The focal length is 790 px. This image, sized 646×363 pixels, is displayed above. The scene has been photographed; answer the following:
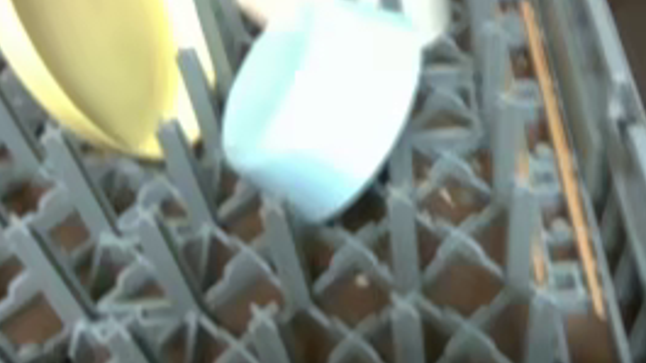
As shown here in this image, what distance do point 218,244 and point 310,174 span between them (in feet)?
0.323

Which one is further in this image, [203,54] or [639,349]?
[203,54]

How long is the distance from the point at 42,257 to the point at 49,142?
5.5cm

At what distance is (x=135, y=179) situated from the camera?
463 mm

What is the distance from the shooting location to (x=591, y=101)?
0.385 meters

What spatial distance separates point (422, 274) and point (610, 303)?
92 millimetres

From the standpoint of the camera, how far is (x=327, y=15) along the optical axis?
1.184ft

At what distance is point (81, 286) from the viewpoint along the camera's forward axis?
1.305 feet

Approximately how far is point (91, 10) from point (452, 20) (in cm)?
22.5

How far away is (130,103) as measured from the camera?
439mm

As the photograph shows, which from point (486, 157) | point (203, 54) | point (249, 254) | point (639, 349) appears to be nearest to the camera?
point (639, 349)

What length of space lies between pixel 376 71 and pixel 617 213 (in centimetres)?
13.1

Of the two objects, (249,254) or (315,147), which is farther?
(249,254)

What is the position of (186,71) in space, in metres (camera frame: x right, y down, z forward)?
(-0.068, -0.057, 0.420)

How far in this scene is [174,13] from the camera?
1.619ft

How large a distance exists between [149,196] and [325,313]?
0.400 feet

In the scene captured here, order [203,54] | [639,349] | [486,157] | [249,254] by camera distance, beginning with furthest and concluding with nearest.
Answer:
1. [203,54]
2. [486,157]
3. [249,254]
4. [639,349]

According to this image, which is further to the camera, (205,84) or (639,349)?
(205,84)

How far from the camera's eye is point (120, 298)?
41.9 cm

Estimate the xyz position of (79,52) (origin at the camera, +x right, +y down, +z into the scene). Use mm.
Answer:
(-119, -65, 414)

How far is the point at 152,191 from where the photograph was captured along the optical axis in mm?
450

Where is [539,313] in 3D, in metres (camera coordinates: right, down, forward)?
(0.082, 0.050, 0.294)

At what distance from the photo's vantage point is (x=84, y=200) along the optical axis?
418 millimetres
